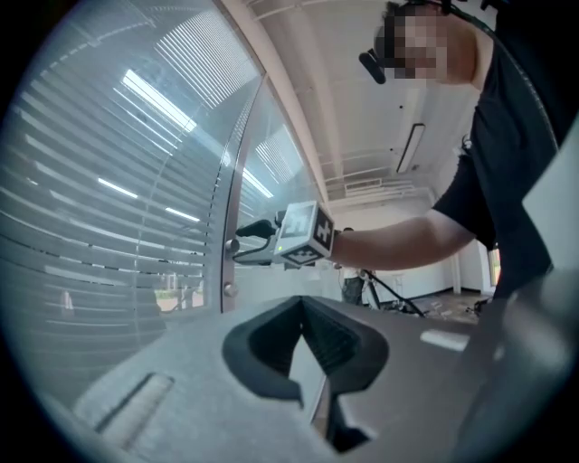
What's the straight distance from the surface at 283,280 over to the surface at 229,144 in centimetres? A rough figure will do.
about 52 centimeters

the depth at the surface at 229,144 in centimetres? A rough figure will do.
about 34 centimeters

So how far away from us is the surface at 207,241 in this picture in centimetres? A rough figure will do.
about 26 centimeters

